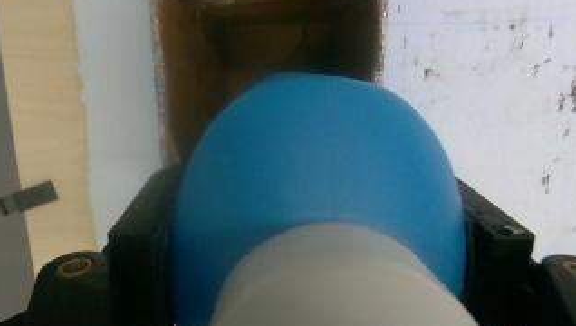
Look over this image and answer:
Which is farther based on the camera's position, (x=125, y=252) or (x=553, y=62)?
(x=553, y=62)

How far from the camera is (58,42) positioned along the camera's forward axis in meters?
0.34

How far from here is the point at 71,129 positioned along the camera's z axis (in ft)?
1.19

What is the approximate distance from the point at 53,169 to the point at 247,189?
0.37 m

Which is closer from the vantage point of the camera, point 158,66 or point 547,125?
point 158,66

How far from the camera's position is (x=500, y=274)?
0.08 metres

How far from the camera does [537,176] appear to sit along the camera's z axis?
1.192 feet

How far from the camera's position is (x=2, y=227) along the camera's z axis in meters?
1.05

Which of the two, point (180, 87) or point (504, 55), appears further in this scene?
point (504, 55)

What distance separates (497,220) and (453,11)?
0.30 metres

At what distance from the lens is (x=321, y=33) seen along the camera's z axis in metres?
0.33

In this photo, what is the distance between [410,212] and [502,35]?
325mm

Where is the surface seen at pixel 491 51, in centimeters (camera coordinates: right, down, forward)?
(17.0, -9.3, 34.1)

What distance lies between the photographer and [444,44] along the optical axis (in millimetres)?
339

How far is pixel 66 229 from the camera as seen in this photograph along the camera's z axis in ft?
1.26

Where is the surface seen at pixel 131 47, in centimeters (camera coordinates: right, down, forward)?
(-14.0, -10.2, 34.0)

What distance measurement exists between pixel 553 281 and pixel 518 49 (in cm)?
33.1
